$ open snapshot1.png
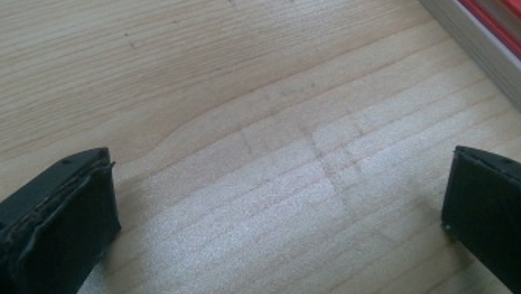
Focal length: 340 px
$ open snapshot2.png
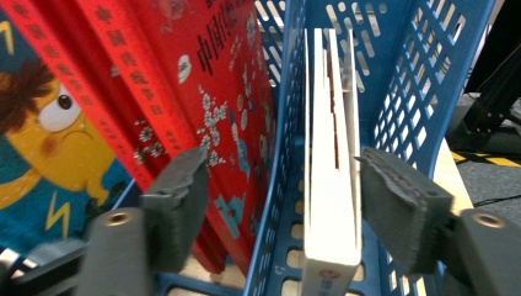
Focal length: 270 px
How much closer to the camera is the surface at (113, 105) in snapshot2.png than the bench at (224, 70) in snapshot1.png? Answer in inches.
0.8 inches
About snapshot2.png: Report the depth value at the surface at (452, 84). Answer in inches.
5.0 inches
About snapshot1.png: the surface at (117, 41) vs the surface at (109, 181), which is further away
the surface at (117, 41)
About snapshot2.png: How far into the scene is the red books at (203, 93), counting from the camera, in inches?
4.3 inches
